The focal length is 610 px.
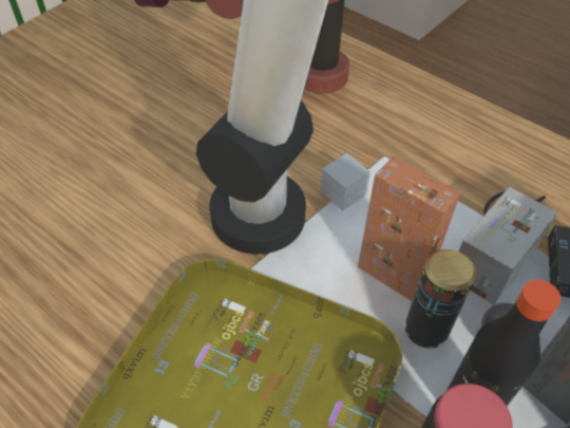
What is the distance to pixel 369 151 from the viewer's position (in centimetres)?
95.1

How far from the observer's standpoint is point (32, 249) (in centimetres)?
82.1

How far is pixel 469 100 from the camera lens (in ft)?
3.376

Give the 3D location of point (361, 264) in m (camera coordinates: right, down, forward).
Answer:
(0.099, 0.066, 0.796)

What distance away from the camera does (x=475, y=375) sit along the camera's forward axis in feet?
1.944

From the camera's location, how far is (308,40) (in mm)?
589

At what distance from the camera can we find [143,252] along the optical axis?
2.696ft

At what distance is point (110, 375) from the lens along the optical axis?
67.4 centimetres

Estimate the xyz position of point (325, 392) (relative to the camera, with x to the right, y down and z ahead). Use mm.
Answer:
(46, 203, 691)

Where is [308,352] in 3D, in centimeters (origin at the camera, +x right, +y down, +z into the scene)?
(2.8, 16.5, 72.3)

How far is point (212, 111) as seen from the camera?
3.304 feet

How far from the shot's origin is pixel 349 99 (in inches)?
40.49
